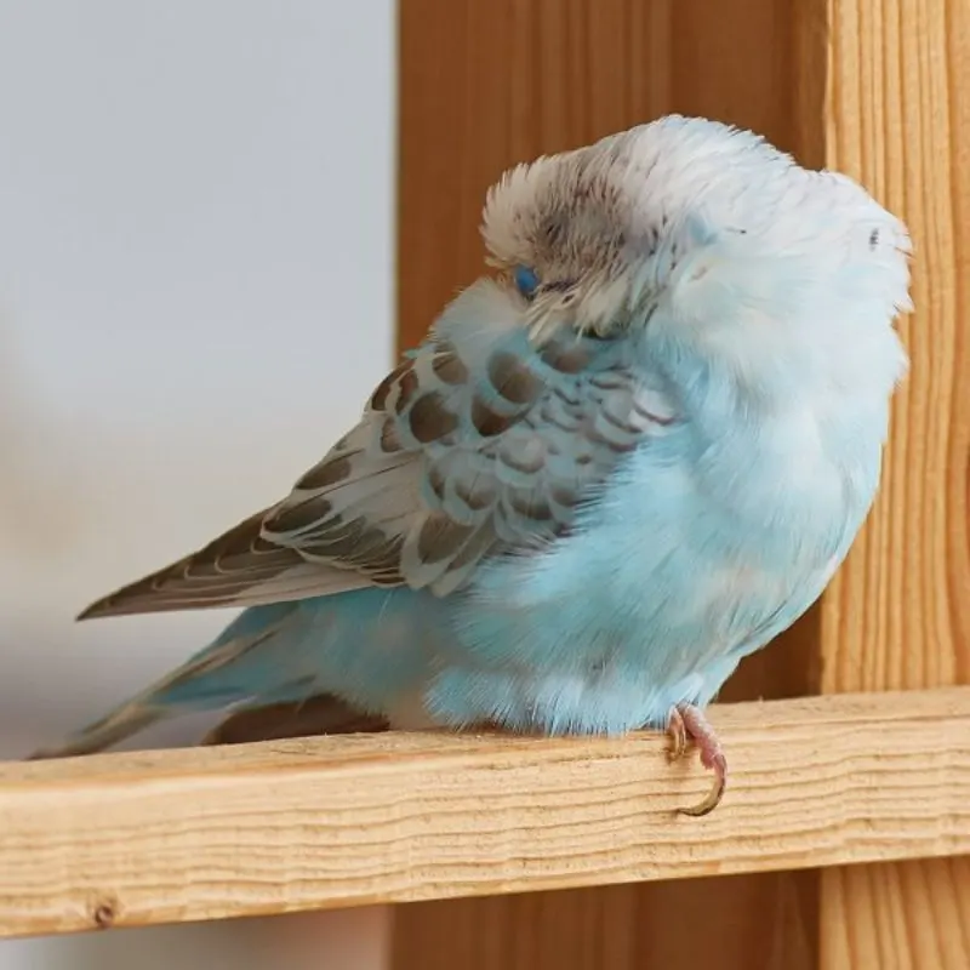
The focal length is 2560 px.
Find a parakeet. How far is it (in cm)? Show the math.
Position in the image: (575, 461)
Edges: (41, 752), (896, 218)
Span in the image = sqrt((896 - 41)^2 + (752 - 218)^2) = 1008 px
Real span ≈ 14.5 cm
Depth = focal length * real span / span in the image = 2560 * 14.5 / 1008 = 36.8 cm
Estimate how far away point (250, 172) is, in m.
0.505
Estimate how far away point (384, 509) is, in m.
0.384
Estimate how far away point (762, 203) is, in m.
0.364
